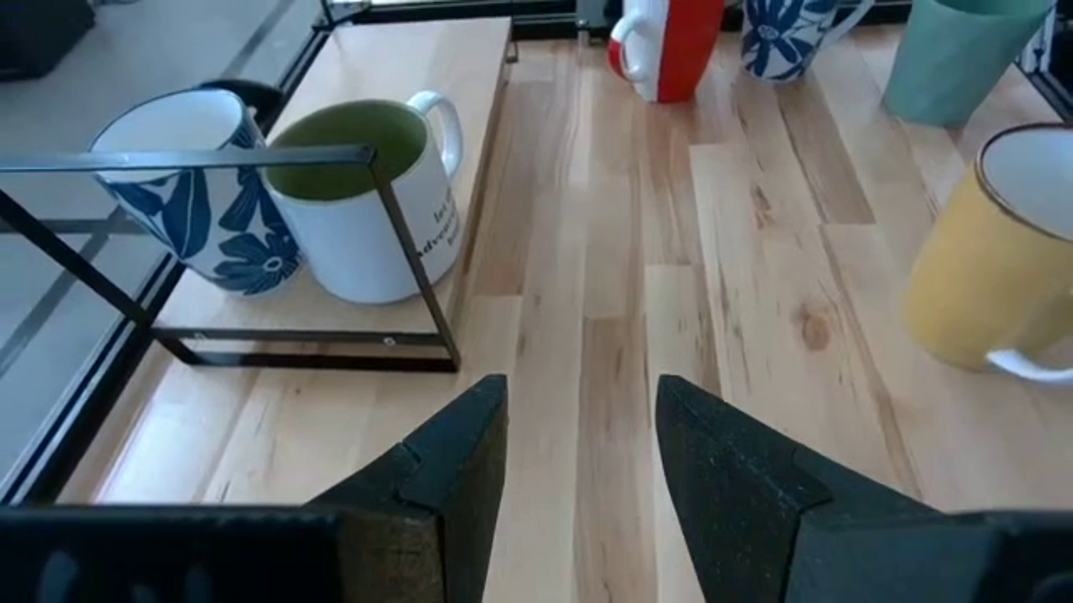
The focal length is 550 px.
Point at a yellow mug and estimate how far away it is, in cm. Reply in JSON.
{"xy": [990, 293], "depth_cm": 28.3}
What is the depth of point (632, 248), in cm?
41.6
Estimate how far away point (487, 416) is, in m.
0.084
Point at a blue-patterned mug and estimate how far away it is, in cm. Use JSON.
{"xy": [207, 211], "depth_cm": 28.6}
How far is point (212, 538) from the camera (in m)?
0.035
